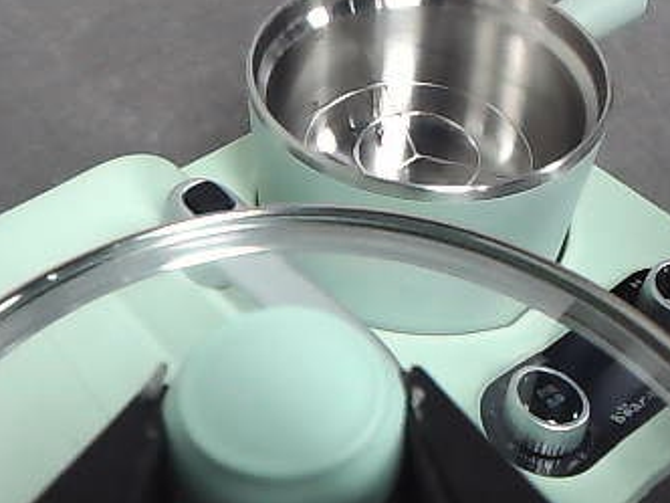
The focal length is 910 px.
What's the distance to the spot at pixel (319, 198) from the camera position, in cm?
Its depth is about 37.5 cm.
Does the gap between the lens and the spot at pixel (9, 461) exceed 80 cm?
Nope
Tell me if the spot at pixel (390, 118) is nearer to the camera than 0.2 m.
Nope
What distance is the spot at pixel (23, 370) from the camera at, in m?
Its depth is about 0.357 m.
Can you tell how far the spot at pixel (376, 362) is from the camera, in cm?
11.7 cm, roughly.
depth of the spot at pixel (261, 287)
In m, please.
0.363 m.
